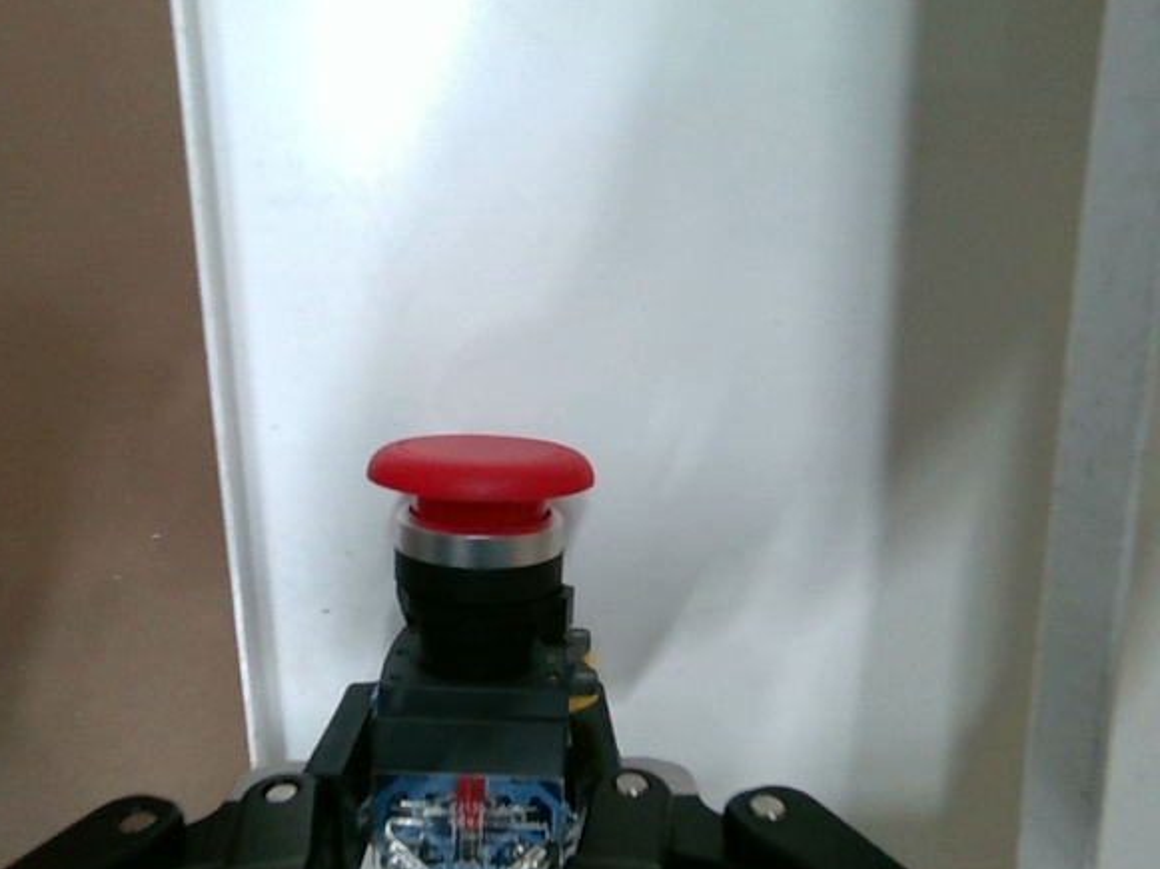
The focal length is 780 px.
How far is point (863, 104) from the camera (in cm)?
20.2
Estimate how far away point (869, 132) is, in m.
0.204
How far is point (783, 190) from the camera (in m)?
0.207
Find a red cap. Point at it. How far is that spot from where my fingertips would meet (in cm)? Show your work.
Where the fingertips would meet: pixel (475, 724), depth ≈ 16.4 cm
Red cap: pixel (474, 484), depth ≈ 14.2 cm
Ahead = object depth − fingertip depth = 14.2 − 16.4 = -2.2 cm
Right of the fingertips ≈ 0.1 cm
Down from the fingertips ≈ -5.2 cm
Straight-line distance = √(ahead² + right² + down²) = √((-2.2)² + 0.1² + (-5.2)²) = 5.6 cm
